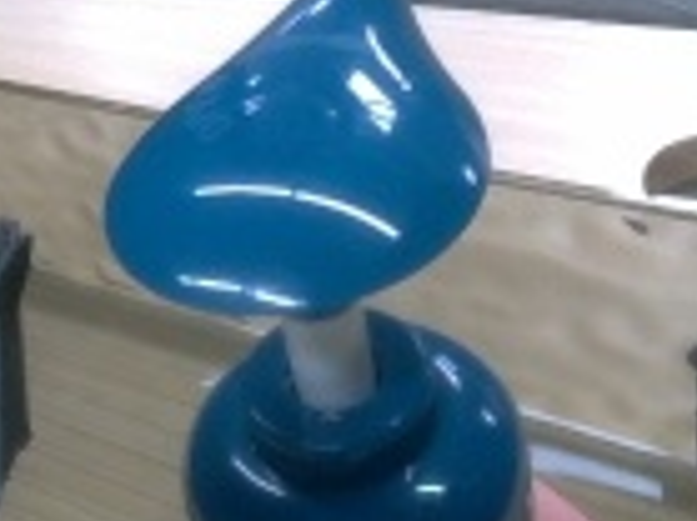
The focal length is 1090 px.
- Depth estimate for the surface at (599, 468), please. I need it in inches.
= 10.7
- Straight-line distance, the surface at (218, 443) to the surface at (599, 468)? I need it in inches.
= 6.9
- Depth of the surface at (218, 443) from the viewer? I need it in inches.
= 4.6
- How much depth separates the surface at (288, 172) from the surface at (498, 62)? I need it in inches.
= 12.6
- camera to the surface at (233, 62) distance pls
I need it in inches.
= 4.0
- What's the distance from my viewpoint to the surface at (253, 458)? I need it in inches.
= 4.5
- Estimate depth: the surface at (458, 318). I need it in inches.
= 11.0
